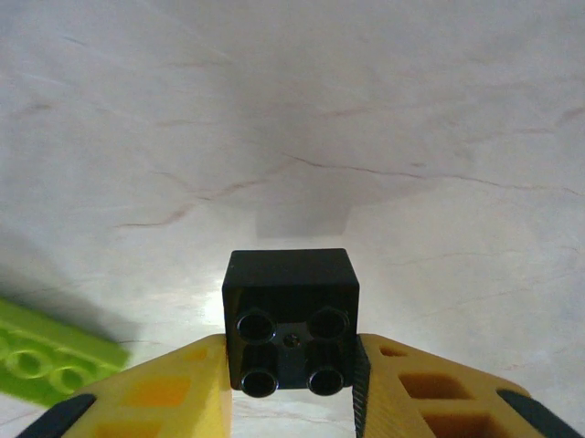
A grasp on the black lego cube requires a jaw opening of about 31 millimetres.
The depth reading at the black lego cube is 84 millimetres.
